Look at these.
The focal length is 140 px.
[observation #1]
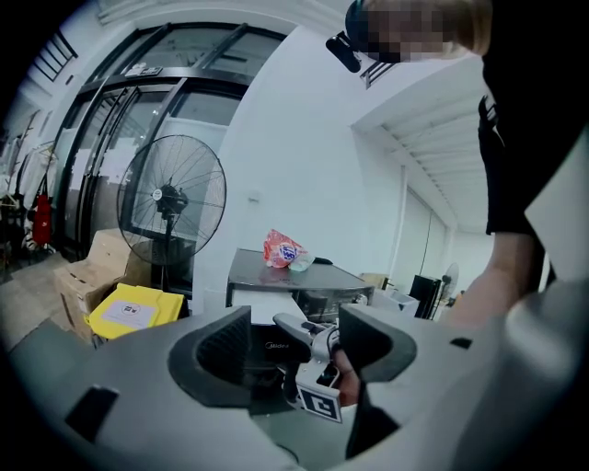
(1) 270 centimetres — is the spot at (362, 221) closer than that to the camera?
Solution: yep
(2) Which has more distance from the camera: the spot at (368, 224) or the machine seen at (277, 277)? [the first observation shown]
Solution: the spot at (368, 224)
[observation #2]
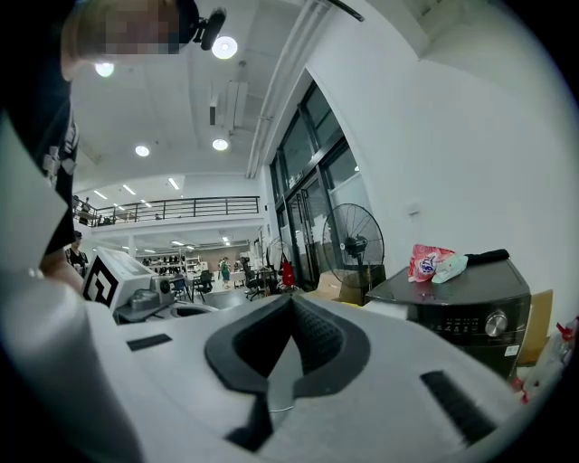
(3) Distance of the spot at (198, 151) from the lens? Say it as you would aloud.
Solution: four hundred fifteen centimetres
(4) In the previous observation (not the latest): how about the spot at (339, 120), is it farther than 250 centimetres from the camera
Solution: nope
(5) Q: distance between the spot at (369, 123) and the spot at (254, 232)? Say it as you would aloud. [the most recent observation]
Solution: five hundred four centimetres
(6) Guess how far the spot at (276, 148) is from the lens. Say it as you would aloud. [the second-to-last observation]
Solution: one hundred ten centimetres
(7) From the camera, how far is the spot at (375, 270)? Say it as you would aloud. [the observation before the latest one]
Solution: one hundred sixty-eight centimetres
